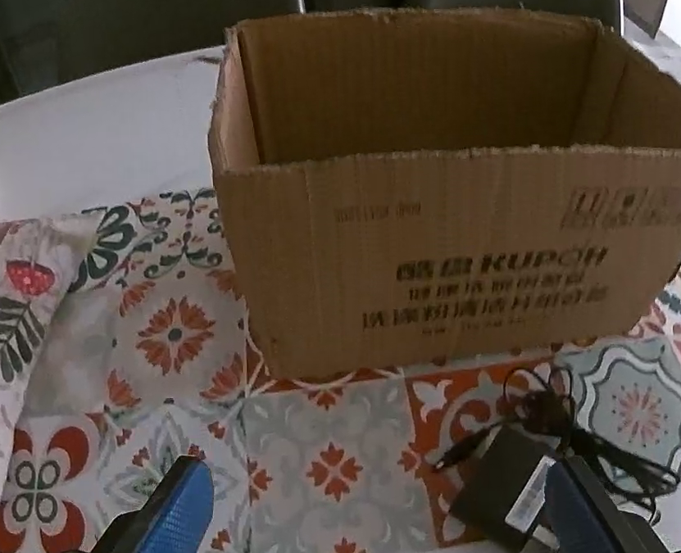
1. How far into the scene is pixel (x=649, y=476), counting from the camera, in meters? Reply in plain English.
The depth of pixel (x=649, y=476) is 0.213 meters.
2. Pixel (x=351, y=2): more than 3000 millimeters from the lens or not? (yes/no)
no
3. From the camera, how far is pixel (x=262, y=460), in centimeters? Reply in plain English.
The estimated depth of pixel (x=262, y=460) from the camera is 25.7 centimeters.
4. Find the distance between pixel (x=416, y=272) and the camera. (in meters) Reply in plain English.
The camera sees pixel (x=416, y=272) at a depth of 0.217 meters.
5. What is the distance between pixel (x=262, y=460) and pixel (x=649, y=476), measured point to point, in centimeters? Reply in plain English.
distance from pixel (x=262, y=460) to pixel (x=649, y=476) is roughly 21.0 centimeters
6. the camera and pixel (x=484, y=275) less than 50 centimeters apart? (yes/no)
yes
